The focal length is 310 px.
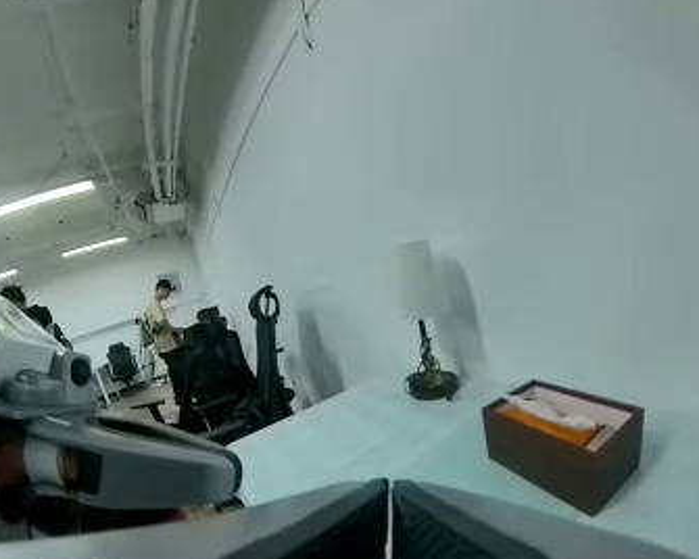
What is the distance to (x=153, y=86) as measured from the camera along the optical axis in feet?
6.475

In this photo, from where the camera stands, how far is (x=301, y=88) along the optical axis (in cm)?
126.9

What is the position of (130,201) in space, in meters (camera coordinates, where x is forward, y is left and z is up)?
(4.056, 3.081, 1.150)

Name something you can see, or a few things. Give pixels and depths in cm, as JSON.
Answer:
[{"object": "tissue box", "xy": [560, 447], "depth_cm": 29.9}]

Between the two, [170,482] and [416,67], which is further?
[416,67]

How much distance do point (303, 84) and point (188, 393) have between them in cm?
168.6

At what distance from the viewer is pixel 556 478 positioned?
30.3cm

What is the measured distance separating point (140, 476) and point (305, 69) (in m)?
1.459

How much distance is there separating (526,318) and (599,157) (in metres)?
0.353

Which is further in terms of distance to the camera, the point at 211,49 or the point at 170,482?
the point at 211,49

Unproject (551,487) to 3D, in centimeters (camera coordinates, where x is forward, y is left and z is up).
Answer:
(30.9, -26.5, -27.2)

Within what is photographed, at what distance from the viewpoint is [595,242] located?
462 mm

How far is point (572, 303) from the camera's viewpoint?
0.517 meters

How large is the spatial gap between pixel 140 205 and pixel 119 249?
3.192 feet

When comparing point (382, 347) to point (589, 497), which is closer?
point (589, 497)

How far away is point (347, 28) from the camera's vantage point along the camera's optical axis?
94.6cm

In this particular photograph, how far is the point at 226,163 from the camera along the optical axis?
8.044ft

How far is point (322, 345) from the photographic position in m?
1.592
